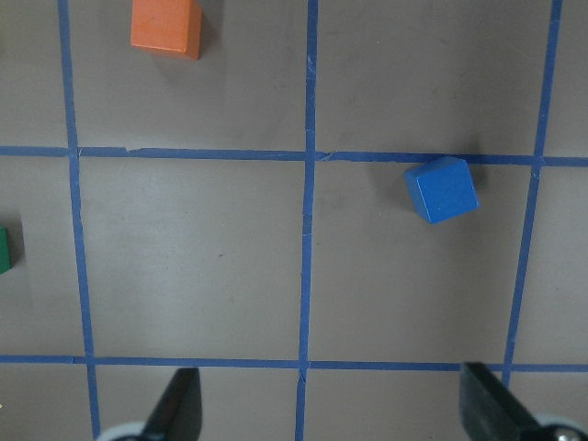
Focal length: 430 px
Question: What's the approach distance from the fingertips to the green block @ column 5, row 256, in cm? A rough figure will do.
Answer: Roughly 30 centimeters.

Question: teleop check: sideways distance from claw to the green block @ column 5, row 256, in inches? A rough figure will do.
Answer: 13 inches to the left.

